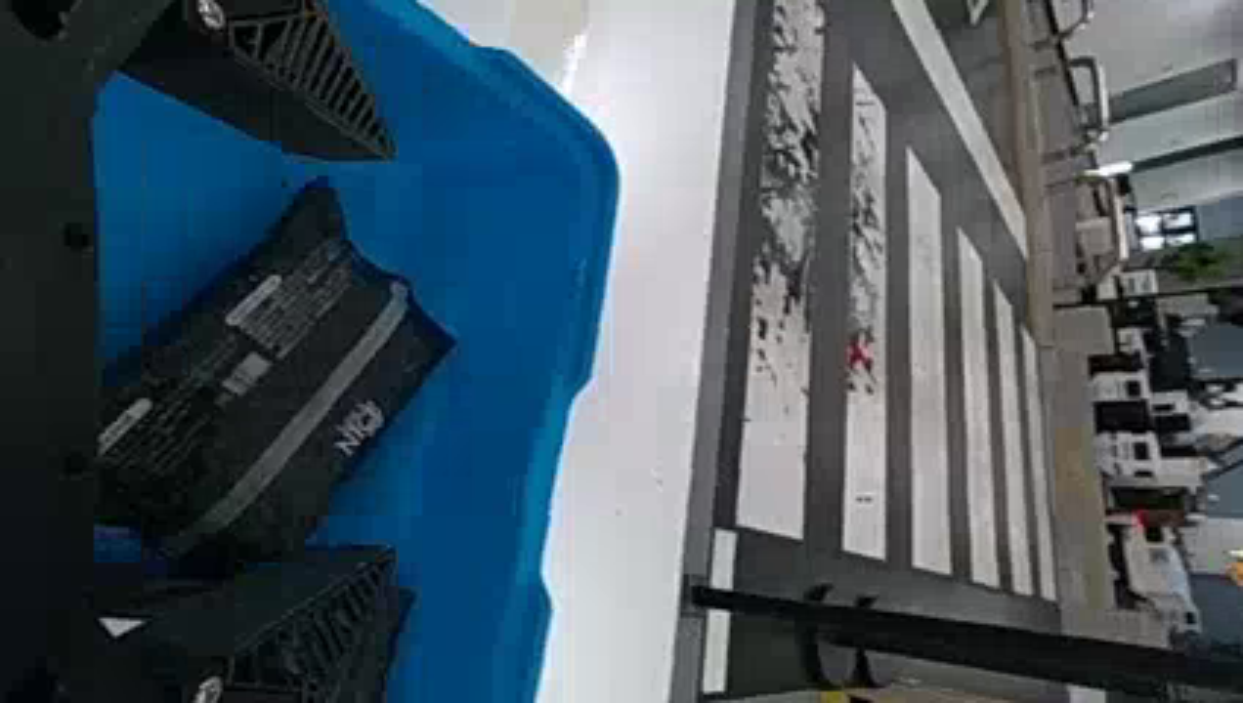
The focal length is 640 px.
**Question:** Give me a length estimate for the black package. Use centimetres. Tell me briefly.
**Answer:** About 12.1 centimeters, I think.

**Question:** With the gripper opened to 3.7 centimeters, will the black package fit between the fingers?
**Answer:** Nope

